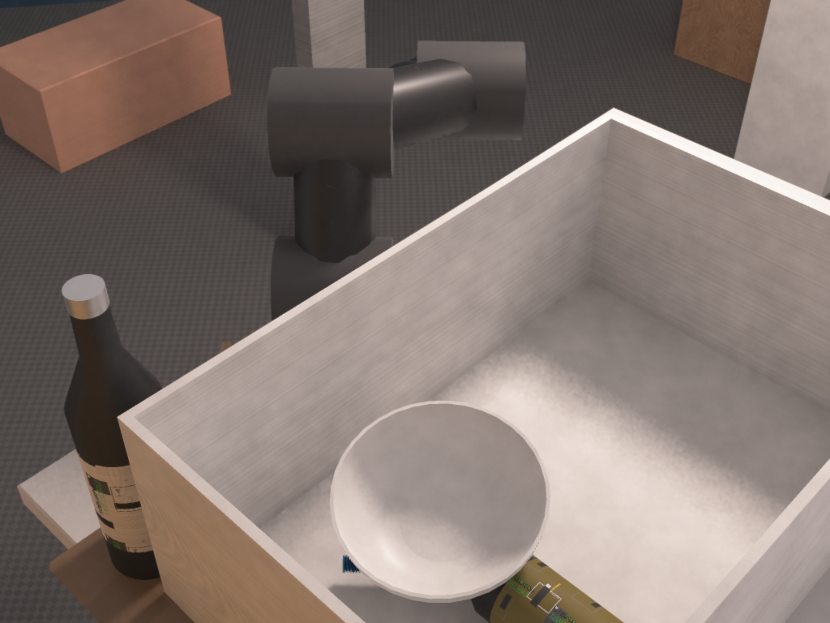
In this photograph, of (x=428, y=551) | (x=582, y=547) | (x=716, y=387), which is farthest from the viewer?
(x=716, y=387)

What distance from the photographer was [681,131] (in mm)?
2975

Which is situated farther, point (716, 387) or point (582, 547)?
point (716, 387)

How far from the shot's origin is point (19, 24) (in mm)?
3483

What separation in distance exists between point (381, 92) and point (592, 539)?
0.457m

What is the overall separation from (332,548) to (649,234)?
18.60 inches

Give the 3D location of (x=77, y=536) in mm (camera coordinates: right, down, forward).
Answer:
(-307, 204, 957)

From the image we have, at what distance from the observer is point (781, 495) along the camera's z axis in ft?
3.240

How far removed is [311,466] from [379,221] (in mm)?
1719

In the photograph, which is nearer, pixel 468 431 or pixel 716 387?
pixel 468 431

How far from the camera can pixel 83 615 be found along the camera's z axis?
1800 millimetres

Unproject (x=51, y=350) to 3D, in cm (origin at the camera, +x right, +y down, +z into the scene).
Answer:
(-79.3, 8.4, 229.9)

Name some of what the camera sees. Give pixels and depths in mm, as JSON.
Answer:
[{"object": "bottle", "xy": [98, 426], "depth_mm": 797}]

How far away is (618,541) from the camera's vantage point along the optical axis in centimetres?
94.8

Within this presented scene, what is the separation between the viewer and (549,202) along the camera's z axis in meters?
1.071

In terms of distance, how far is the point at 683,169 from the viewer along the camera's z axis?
41.25 inches

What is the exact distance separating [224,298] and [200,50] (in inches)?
35.45

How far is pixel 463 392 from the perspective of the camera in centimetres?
109.0
